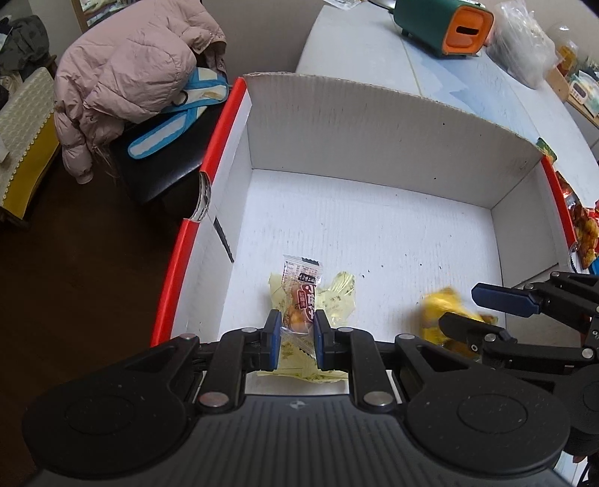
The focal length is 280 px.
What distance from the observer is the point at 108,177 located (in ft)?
3.58

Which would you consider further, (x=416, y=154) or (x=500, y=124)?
(x=500, y=124)

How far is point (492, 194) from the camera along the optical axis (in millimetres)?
240

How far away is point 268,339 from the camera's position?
10.4 centimetres

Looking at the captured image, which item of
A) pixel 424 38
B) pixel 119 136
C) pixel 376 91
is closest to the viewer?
pixel 376 91

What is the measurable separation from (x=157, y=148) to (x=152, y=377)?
2.323ft

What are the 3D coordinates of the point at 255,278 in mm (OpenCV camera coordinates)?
(-33, 23, 221)

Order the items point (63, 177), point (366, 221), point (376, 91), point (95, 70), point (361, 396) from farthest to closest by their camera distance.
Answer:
1. point (63, 177)
2. point (95, 70)
3. point (366, 221)
4. point (376, 91)
5. point (361, 396)

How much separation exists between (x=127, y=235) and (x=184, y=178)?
0.56 meters

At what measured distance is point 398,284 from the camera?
8.88 inches

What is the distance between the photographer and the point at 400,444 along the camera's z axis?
0.147 feet

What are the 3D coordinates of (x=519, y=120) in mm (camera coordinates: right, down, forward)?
(421, -245, 360)

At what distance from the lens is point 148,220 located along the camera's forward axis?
3.325 ft

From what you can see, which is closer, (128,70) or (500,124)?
(500,124)

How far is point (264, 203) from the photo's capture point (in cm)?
24.8

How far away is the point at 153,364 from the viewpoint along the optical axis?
7.7cm

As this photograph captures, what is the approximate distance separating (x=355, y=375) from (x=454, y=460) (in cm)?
3.7

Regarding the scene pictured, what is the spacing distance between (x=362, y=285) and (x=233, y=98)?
0.17m

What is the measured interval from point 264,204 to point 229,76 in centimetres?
111.6

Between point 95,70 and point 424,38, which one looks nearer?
point 424,38

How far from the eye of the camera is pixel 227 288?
0.21 metres

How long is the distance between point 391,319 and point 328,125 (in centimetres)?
16.3

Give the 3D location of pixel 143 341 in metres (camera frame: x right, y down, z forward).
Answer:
(-0.535, 0.318, 0.837)
